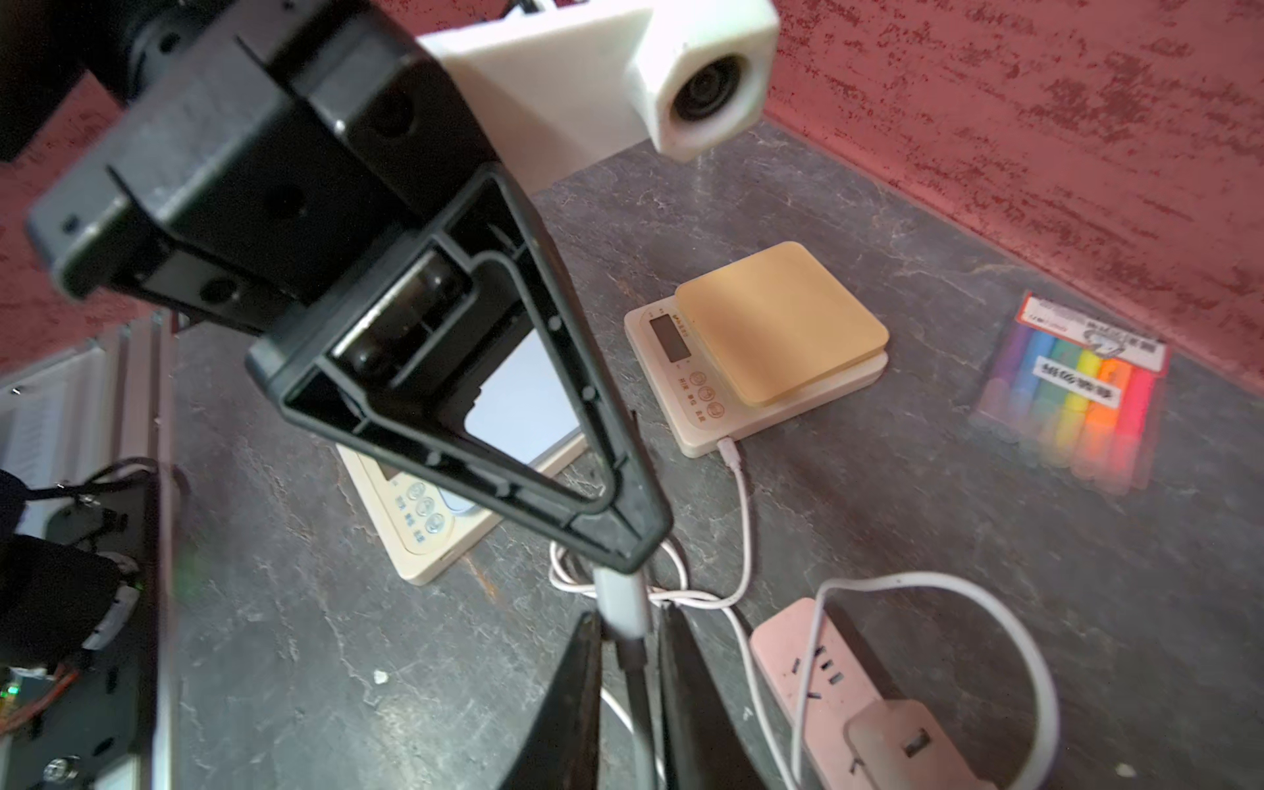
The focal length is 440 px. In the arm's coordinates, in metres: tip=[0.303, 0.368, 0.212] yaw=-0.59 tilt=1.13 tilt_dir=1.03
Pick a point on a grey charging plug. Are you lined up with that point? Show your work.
Grey charging plug: at (620, 598)
Going straight down, the gripper lands at: (626, 640)
Error right in the picture ~ 0.000 m
Error up in the picture ~ 0.005 m
Picture right, in the arm's axes = (cos(yaw), sin(yaw)) = (cos(-0.59), sin(-0.59)) = (0.831, -0.556)
Picture up, in the arm's axes = (-sin(yaw), cos(yaw)) = (0.556, 0.831)
Move = error right * picture right + error up * picture up = 0.000 * (0.831, -0.556) + 0.005 * (0.556, 0.831) = (0.003, 0.004) m
New position = tip + move = (0.303, 0.368) + (0.003, 0.004) = (0.306, 0.372) m
Distance to move = sqrt(0.003**2 + 0.004**2) = 0.005 m
Lined up (within 0.02 m)? 0.005 < 0.02, so yes
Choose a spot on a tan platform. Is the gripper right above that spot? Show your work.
Tan platform: at (780, 321)
Going straight down, the gripper lands at: (626, 640)
Error right in the picture ~ 0.105 m
Error up in the picture ~ 0.234 m
Picture right, in the arm's axes = (cos(yaw), sin(yaw)) = (cos(-0.59), sin(-0.59)) = (0.831, -0.556)
Picture up, in the arm's axes = (-sin(yaw), cos(yaw)) = (0.556, 0.831)
Move = error right * picture right + error up * picture up = 0.105 * (0.831, -0.556) + 0.234 * (0.556, 0.831) = (0.217, 0.136) m
New position = tip + move = (0.303, 0.368) + (0.217, 0.136) = (0.520, 0.504) m
Distance to move = sqrt(0.217**2 + 0.136**2) = 0.256 m
Lined up (within 0.02 m)? 0.256 >= 0.02, so no
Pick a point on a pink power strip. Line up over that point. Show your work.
Pink power strip: at (821, 671)
Going straight down, the gripper lands at: (626, 640)
Error right in the picture ~ 0.085 m
Error up in the picture ~ 0.015 m, ignoring height (the point only appears below the landing spot because of the viewpoint)
Picture right, in the arm's axes = (cos(yaw), sin(yaw)) = (cos(-0.59), sin(-0.59)) = (0.831, -0.556)
Picture up, in the arm's axes = (-sin(yaw), cos(yaw)) = (0.556, 0.831)
Move = error right * picture right + error up * picture up = 0.085 * (0.831, -0.556) + 0.015 * (0.556, 0.831) = (0.079, -0.035) m
New position = tip + move = (0.303, 0.368) + (0.079, -0.035) = (0.382, 0.333) m
Distance to move = sqrt(0.079**2 + (-0.035)**2) = 0.086 m
Lined up to begin with (within 0.02 m)? 0.086 >= 0.02, so no
